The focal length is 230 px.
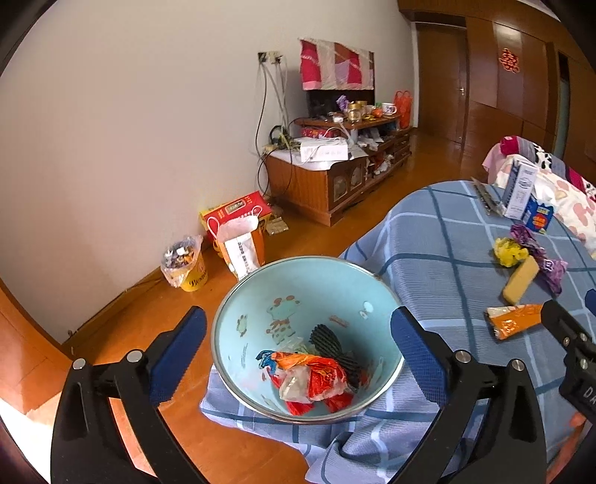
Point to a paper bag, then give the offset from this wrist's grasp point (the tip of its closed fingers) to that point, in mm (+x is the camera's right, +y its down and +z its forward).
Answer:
[242,246], offset (-242, -30, 854)

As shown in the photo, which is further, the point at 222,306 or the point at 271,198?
the point at 271,198

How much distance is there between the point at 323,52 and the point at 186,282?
1.567 meters

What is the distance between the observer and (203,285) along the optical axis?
1080 mm

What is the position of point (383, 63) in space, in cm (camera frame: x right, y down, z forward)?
(100.4, -214.2, 195.0)

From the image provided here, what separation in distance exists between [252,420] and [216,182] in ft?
3.856

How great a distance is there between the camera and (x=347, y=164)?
49.19 inches

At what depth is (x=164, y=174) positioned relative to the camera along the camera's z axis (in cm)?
97.0

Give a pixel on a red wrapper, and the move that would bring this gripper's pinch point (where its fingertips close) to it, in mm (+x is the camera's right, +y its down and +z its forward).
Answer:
(320, 384), offset (32, 162, 153)

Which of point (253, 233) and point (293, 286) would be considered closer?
point (293, 286)

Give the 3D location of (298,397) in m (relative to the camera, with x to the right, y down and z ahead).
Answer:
(0.001, 0.240, 0.306)

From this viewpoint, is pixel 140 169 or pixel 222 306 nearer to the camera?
pixel 222 306

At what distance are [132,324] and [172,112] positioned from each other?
42.47 inches

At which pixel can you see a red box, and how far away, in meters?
[238, 212], 1.127 meters

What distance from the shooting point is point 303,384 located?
0.295 meters

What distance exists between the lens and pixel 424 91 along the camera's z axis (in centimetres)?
278.6

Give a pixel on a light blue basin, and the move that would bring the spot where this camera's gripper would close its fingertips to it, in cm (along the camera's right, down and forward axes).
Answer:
[261, 298], offset (-5.4, 4.3, 19.7)

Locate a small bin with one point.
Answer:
[186, 266]

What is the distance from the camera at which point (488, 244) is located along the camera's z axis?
0.949 feet

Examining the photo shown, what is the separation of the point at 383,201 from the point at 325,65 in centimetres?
103.4

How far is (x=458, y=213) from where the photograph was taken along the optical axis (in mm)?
356

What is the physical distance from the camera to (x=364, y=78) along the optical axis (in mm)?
1469
